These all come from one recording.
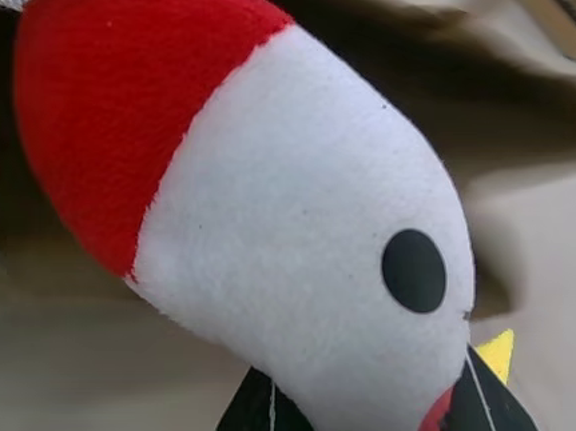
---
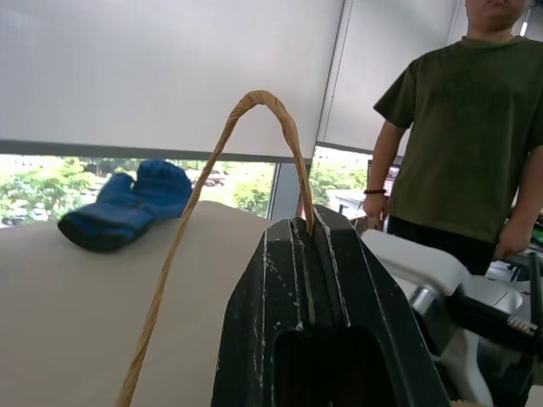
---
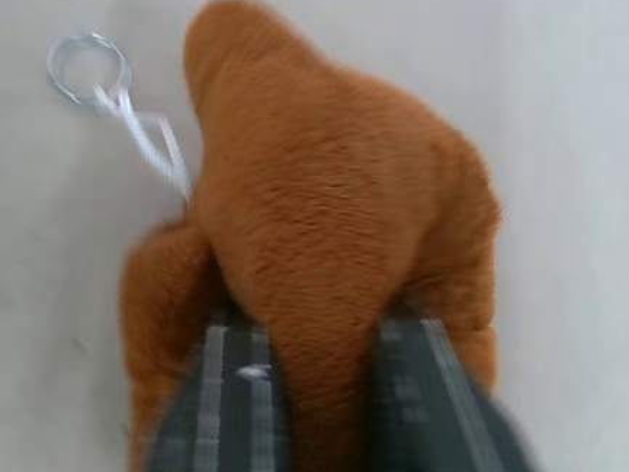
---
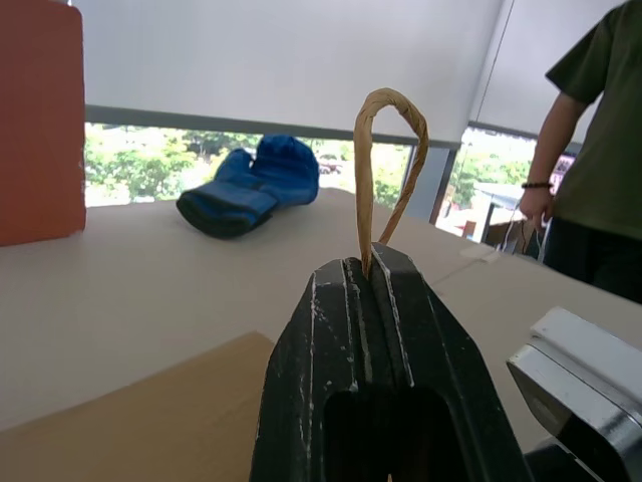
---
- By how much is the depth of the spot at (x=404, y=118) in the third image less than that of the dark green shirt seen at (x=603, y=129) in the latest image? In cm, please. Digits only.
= 81.4
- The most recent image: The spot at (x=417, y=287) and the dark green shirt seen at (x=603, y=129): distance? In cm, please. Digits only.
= 107.5
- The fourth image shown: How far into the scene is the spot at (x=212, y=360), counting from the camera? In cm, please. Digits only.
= 29.3
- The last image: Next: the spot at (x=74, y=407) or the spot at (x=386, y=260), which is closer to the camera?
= spot at (x=386, y=260)
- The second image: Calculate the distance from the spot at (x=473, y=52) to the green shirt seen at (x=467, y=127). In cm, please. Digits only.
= 21.0
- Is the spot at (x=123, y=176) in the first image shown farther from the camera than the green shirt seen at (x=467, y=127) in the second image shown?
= nope
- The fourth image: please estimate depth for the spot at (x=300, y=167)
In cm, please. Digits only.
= 67.8
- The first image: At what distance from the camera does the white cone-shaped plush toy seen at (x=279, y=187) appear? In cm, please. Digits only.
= 5.9
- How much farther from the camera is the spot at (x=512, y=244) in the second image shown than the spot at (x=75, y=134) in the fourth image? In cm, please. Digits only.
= 50.6
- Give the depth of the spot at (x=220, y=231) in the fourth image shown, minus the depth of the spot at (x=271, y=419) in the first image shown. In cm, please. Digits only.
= 45.6
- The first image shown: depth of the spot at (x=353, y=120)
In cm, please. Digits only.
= 6.2
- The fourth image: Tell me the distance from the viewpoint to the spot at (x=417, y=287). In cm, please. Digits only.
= 7.1
